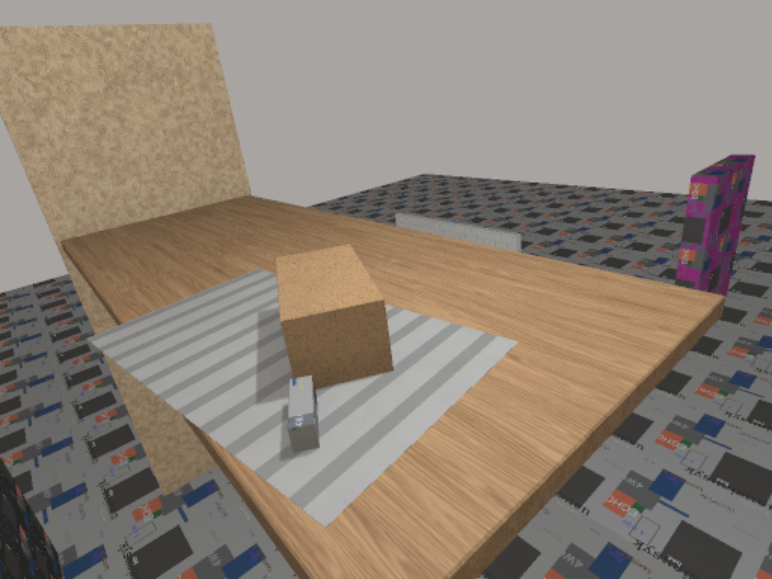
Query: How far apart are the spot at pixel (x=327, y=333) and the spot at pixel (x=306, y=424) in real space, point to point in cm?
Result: About 10 cm
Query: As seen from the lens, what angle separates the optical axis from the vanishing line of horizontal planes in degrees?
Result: About 24 deg
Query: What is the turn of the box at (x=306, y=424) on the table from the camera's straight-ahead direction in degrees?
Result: About 7 deg
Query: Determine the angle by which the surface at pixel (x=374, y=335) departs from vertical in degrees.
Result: About 0 deg
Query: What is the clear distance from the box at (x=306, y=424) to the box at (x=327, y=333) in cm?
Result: About 1 cm
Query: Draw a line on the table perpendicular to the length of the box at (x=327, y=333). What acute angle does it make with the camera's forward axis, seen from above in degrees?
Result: About 76 deg
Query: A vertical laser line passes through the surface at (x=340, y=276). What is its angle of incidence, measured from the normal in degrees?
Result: About 0 deg
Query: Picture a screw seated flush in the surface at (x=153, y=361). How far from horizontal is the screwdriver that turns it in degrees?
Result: About 90 deg
